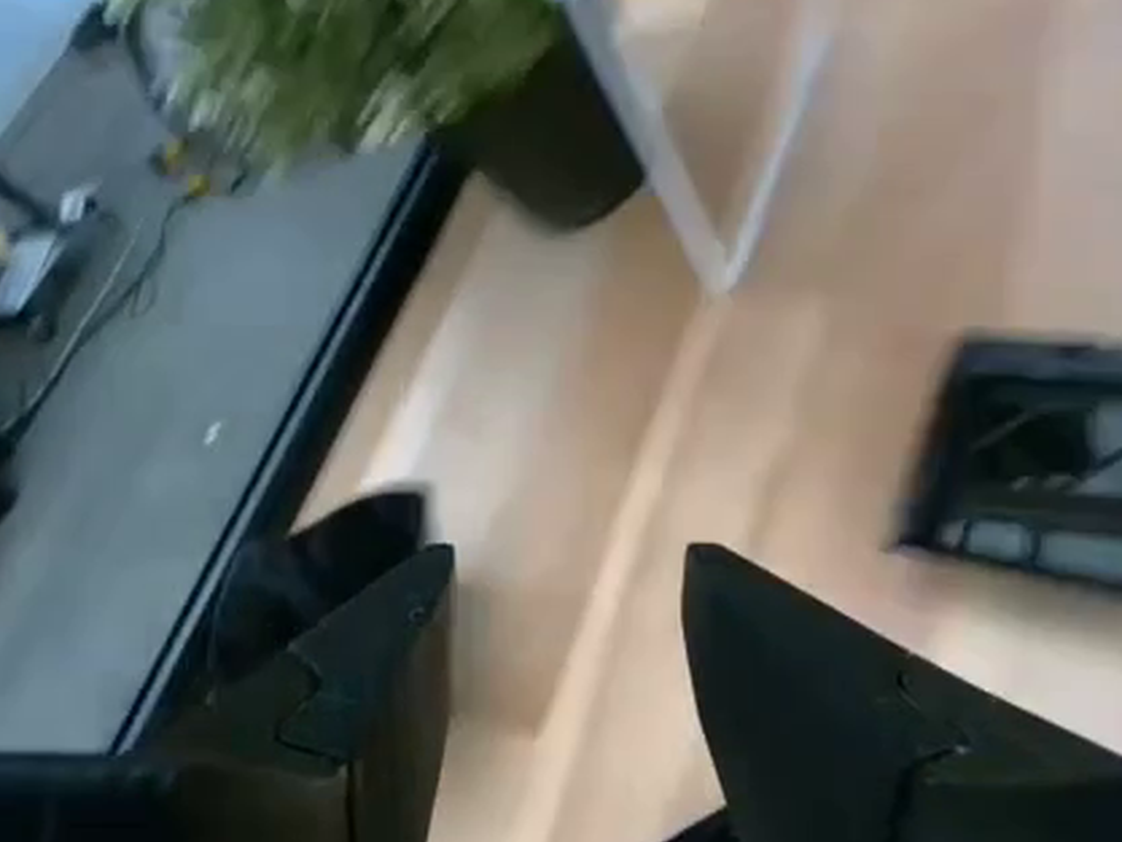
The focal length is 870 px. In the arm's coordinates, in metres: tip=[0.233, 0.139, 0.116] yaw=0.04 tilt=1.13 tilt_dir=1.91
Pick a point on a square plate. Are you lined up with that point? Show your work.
Square plate: pixel (1096, 464)
Where the gripper would land if lowered straight down: (848, 834)
Error right in the image ≈ 0.077 m
Error up in the image ≈ 0.068 m
Image right, in the arm's axes = (cos(yaw), sin(yaw)) = (cos(0.04), sin(0.04)) = (0.999, 0.040)
Image up, in the arm's axes = (-sin(yaw), cos(yaw)) = (-0.040, 0.999)
Move = error right × image right + error up × image up = 0.077 × (0.999, 0.040) + 0.068 × (-0.040, 0.999) = (0.074, 0.071) m
Goal = tip + move = (0.233, 0.139) + (0.074, 0.071) = (0.307, 0.210) m
Length of the move = √(0.074² + 0.071²) = 0.103 m
Lined up (within 0.02 m)? 0.103 ≥ 0.02, so no
